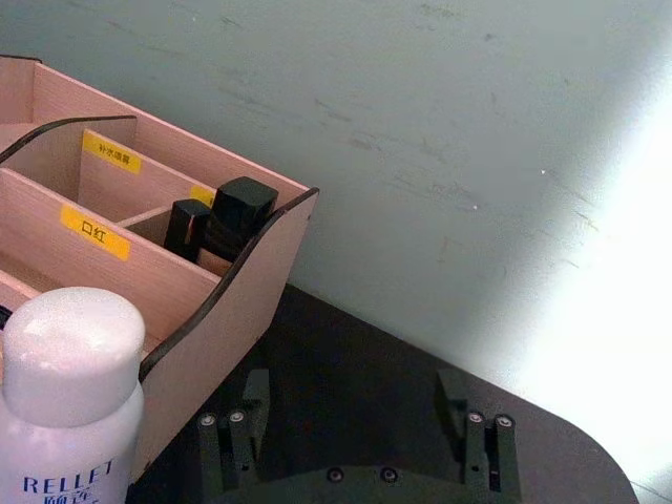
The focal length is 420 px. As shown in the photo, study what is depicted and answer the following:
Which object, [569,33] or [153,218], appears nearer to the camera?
[153,218]

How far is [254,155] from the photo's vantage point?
424 millimetres

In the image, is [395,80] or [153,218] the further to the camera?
[395,80]

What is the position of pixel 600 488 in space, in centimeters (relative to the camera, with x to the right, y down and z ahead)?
(22.6, 20.0, 34.7)

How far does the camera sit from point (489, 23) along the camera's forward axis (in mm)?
327

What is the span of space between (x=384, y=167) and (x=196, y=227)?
0.202m

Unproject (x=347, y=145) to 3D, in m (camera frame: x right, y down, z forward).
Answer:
(0.013, -0.102, 0.394)

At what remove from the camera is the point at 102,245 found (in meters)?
0.243

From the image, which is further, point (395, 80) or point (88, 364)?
point (395, 80)

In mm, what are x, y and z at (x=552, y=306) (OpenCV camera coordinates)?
(210, 51, 393)

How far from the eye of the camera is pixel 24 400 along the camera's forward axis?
11.0 centimetres

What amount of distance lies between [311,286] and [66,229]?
25.7 centimetres

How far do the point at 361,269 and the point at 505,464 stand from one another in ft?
1.046

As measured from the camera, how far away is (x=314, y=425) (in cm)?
29.7

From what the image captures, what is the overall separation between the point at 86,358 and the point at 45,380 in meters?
0.011

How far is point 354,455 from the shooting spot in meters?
0.288

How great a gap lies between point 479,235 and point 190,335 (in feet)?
0.936

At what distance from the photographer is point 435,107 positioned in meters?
0.360

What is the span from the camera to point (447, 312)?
42.5 centimetres

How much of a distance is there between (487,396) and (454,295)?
102 millimetres

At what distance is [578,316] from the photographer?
39.0 cm

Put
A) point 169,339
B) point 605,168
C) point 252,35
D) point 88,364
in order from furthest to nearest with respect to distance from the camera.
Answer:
point 252,35
point 605,168
point 169,339
point 88,364

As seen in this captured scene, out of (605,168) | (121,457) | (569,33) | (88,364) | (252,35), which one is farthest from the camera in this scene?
(252,35)
